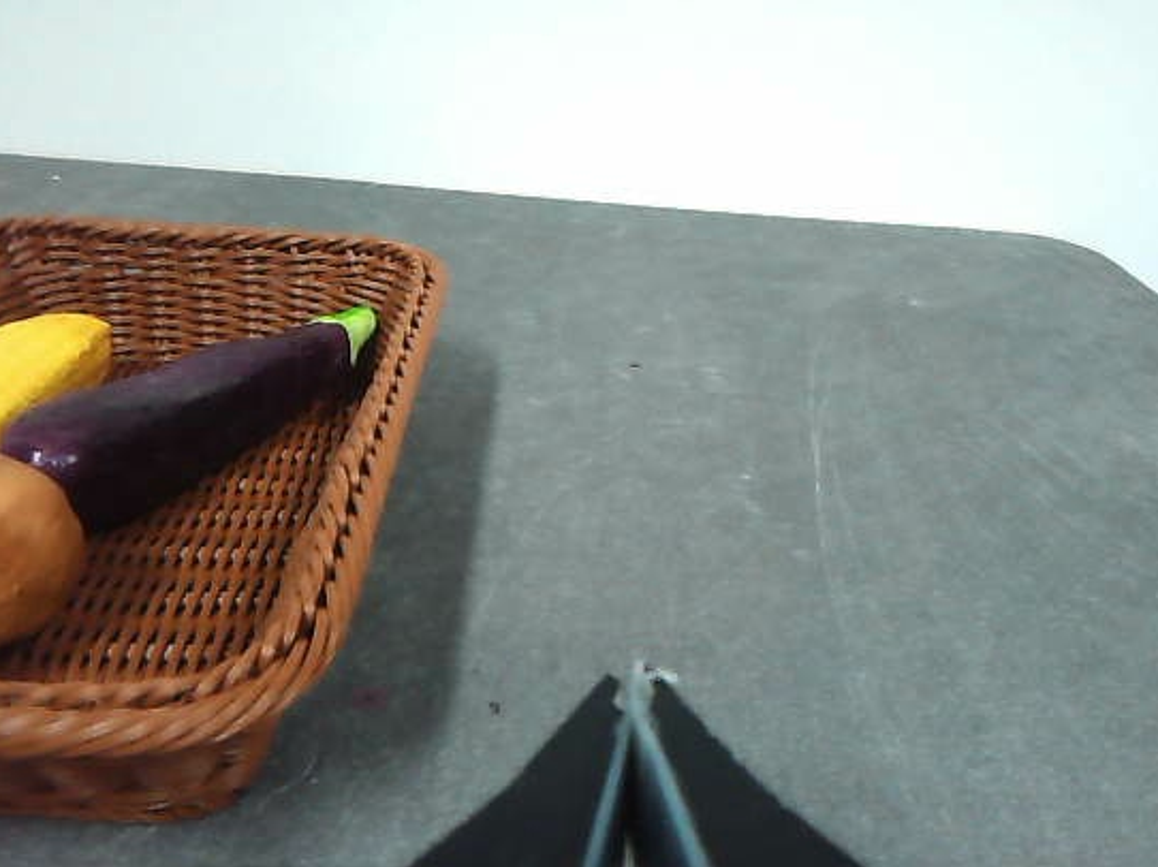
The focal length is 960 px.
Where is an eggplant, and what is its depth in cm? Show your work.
Position in the image: (167, 419)
Edges: (180, 360), (218, 471)
Size in pixels = √((218 − 180)² + (471 − 360)²) = 117 px
Physical size ≈ 4.0 cm
Depth = focal length × physical size ÷ size in pixels = 960 × 4.0 ÷ 117 = 32.8 cm
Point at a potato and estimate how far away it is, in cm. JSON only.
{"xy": [5, 560], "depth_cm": 23.6}
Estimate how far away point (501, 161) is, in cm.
68.8
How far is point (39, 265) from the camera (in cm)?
39.0
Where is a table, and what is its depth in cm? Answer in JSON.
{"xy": [904, 537], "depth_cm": 38.0}
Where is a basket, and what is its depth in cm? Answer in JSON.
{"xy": [372, 458], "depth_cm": 28.9}
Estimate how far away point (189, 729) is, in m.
0.194
